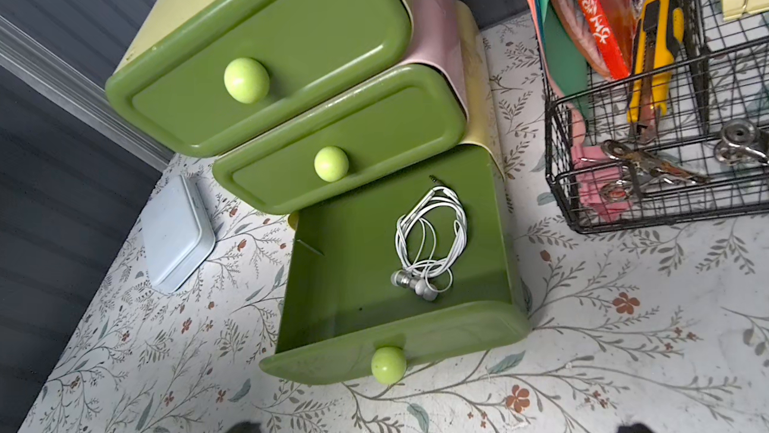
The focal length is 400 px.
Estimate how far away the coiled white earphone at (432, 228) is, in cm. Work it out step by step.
True size: about 9.5 cm
Edge pixels: (412, 289), (447, 186)
Size in pixels = sqrt((447 - 412)^2 + (289 - 186)^2) = 109 px
Depth = focal length * true size / size in pixels = 400 * 9.5 / 109 = 34.9 cm
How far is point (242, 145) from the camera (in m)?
0.282
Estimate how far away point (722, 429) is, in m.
0.209
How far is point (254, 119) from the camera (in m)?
0.260
